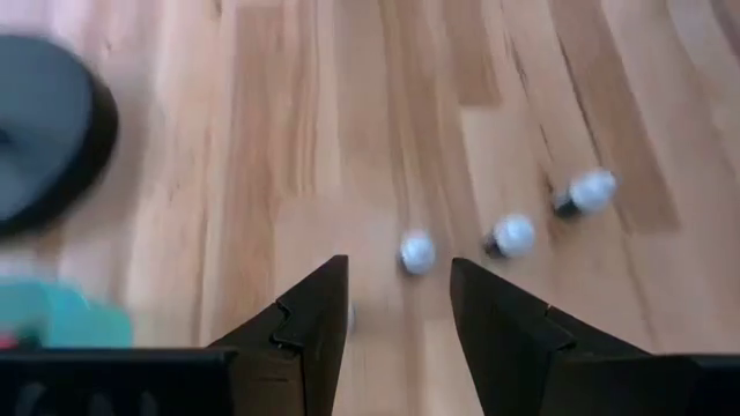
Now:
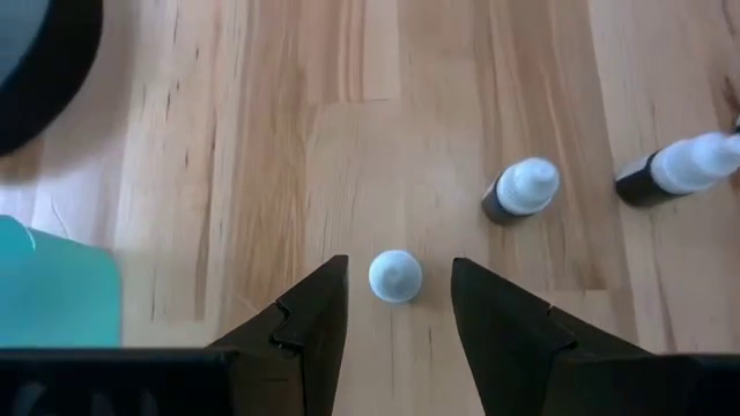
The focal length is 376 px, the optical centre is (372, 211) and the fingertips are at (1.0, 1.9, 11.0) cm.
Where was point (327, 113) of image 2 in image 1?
[289, 204]
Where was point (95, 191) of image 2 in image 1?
[108, 264]
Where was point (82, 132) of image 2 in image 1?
[99, 219]
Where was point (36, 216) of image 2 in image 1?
[60, 283]
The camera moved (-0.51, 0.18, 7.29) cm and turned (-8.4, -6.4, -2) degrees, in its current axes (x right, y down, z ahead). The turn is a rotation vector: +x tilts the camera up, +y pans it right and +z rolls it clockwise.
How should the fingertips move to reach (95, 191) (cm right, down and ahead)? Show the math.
In image 1: (108, 264)
Lens distortion: small
Without the rotation = (108, 264) rotated by (8.4, 6.4, 2) degrees = (167, 199)
Disparity in x = 167 - 95 = 72 px
Pixels from centre = 167 - 372 = -205 px
Depth = (focal length * move right - pixels from centre * move ahead) / disparity = (376 * (-0.51) - (-205) * 7.29) / 72 = (-191.76 - (-1494.45)) / 72 = 1302.69 / 72 = 18.1 cm
Right of the camera ~ -13.6 cm
Down from the camera ~ -1.0 cm
From the fingertips = (right, down, depth) - fingertips = (-13.6, -1.0, 18.1) - (1.0, 1.9, 11.0) = (-14.6, -2.9, 7.1) cm
Would closing now pinch that exact spot? no
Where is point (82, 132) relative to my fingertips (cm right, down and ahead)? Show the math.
In image 1: (99, 219)
Lens distortion: small
Without the rotation = (99, 219) rotated by (8.4, 6.4, 2) degrees = (157, 157)
Disparity in x = 157 - 82 = 75 px
Pixels from centre = 157 - 372 = -215 px
Depth = (focal length * move right - pixels from centre * move ahead) / disparity = (376 * (-0.51) - (-215) * 7.29) / 75 = (-191.76 - (-1567.35)) / 75 = 1375.59 / 75 = 18.3 cm
Right of the camera ~ -14.3 cm
Down from the camera ~ -3.9 cm
From the fingertips = (right, down, depth) - fingertips = (-14.3, -3.9, 18.3) - (1.0, 1.9, 11.0) = (-15.3, -5.8, 7.3) cm
Would closing now pinch that exact spot? no
